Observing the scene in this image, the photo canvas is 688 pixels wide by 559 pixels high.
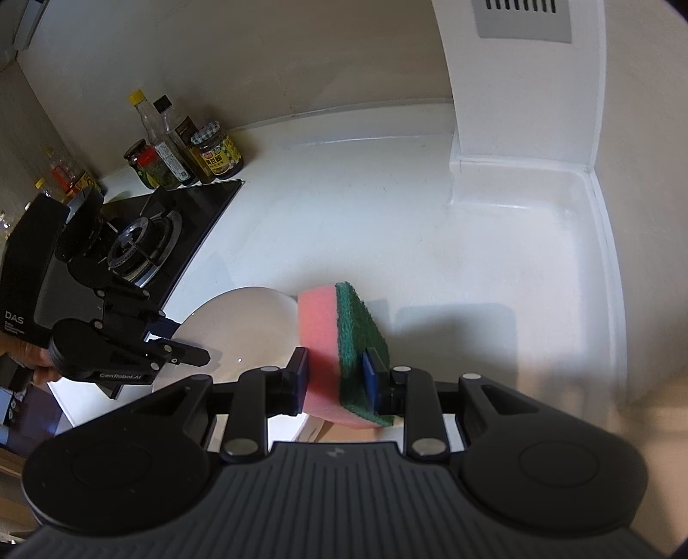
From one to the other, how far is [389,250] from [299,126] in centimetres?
30.4

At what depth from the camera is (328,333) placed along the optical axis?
0.458 feet

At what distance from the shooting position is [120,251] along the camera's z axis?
483mm

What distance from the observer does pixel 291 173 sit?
482 millimetres

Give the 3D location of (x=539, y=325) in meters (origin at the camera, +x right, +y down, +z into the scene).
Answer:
(0.167, 0.036, 0.234)

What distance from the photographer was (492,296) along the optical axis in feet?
0.869

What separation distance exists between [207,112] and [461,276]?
55.1 cm

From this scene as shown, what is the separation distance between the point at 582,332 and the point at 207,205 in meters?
0.555

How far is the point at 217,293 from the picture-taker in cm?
38.3

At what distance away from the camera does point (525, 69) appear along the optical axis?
19.1 centimetres

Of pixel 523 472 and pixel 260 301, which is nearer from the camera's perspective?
pixel 523 472

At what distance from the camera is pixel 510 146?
26.4 centimetres

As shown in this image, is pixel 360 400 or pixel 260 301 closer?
pixel 360 400

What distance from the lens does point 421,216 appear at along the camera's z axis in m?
0.345

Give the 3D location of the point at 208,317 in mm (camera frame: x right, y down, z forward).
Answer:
(-117, 31, 264)

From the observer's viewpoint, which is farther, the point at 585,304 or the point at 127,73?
the point at 127,73

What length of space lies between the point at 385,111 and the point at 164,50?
0.427 metres

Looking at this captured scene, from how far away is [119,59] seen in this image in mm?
426

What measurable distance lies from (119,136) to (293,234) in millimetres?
690

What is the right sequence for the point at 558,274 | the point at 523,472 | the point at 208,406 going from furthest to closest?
1. the point at 558,274
2. the point at 208,406
3. the point at 523,472

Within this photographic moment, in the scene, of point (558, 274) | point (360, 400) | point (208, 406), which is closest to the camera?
point (208, 406)

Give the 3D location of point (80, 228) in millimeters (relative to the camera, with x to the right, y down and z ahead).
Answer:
(-653, -136, 599)

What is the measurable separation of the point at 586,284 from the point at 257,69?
20.77 inches
